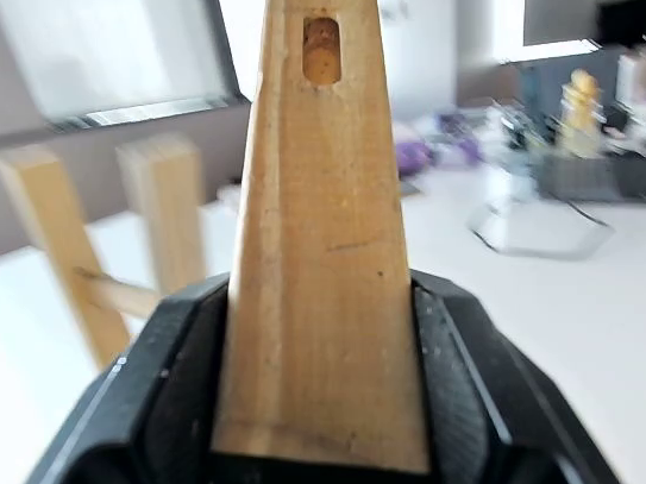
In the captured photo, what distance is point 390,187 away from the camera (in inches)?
3.70

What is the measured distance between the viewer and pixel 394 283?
0.266 ft

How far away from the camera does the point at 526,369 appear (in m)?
0.06

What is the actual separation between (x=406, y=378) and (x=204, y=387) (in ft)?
0.13

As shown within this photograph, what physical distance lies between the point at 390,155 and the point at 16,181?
0.27 m

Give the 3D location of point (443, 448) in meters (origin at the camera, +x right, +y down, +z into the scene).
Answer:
(0.021, 0.036, 0.060)

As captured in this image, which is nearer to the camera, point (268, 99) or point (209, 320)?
point (209, 320)

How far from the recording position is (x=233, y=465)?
65 mm

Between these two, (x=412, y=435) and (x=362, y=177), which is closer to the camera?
(x=412, y=435)

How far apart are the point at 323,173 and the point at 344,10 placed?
0.06 meters

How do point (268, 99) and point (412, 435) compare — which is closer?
point (412, 435)

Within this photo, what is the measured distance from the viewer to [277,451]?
6.5 centimetres

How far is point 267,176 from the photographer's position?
0.09 meters

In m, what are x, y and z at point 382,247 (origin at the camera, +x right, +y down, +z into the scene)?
(0.014, 0.001, 0.085)

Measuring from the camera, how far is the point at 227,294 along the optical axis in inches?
3.26

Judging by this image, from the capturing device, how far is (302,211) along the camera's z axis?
0.09m

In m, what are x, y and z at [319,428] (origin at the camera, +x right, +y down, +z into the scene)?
(-0.001, 0.035, 0.066)

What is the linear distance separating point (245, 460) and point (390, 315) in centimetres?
4.0

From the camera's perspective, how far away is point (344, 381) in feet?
0.23

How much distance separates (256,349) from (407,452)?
0.04 m
